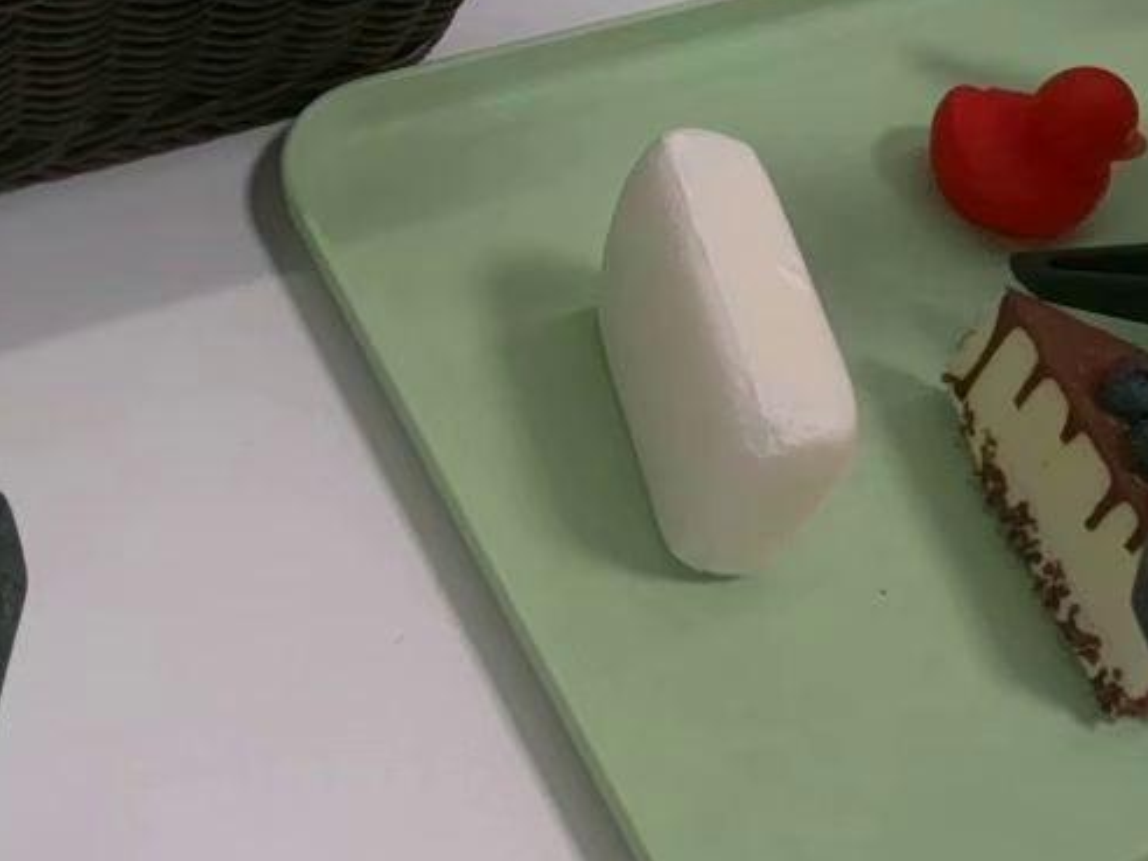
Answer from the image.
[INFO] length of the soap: 9.4 cm
